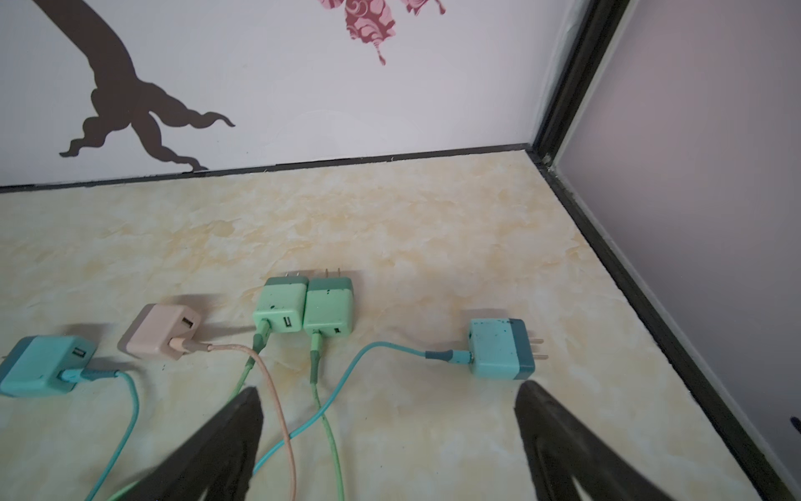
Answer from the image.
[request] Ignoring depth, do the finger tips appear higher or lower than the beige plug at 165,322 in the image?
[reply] lower
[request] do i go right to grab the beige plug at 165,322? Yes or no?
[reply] no
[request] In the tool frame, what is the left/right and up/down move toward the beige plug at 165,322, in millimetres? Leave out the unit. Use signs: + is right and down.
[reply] [-189, 81]
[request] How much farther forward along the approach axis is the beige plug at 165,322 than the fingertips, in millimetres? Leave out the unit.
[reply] 124
